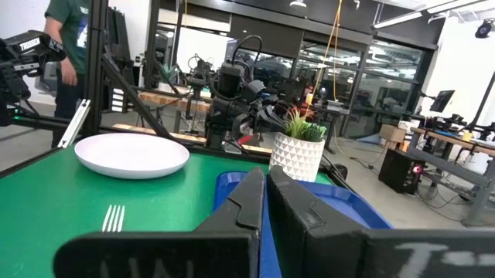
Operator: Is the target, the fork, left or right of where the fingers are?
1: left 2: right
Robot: 1
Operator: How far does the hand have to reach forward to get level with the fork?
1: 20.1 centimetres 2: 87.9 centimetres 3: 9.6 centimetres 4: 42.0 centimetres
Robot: 1
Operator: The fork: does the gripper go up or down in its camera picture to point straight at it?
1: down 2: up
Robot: 1
